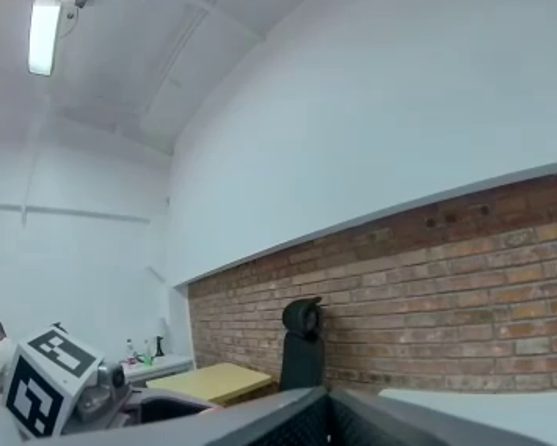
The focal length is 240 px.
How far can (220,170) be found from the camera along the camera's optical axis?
5.502 feet

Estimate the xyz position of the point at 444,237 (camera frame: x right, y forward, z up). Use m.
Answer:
(0.549, 0.671, -0.029)

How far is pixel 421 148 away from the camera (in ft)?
2.19

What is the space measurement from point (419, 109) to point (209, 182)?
1.44 metres

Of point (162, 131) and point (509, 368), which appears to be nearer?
point (509, 368)

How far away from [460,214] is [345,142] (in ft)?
1.66

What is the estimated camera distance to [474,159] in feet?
1.76

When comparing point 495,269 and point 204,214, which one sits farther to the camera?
point 204,214

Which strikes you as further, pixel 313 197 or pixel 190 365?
pixel 190 365

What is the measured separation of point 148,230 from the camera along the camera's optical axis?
2.31m

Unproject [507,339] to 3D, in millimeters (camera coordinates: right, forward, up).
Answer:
(674, 436, -327)

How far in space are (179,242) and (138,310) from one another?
70.2 centimetres

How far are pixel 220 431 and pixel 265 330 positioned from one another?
1334 mm

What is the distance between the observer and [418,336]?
0.66m

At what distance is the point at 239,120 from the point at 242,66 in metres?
0.55

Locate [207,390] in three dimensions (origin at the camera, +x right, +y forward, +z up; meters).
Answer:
(-0.400, 1.028, -0.803)

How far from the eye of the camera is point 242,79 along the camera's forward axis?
5.672ft

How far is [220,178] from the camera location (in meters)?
1.66

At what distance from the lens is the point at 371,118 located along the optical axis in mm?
835

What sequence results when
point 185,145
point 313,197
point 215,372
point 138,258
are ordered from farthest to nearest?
1. point 185,145
2. point 138,258
3. point 215,372
4. point 313,197

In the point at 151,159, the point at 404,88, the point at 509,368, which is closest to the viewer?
the point at 509,368

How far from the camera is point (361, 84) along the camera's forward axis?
90.0 cm

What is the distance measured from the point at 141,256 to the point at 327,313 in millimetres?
1911
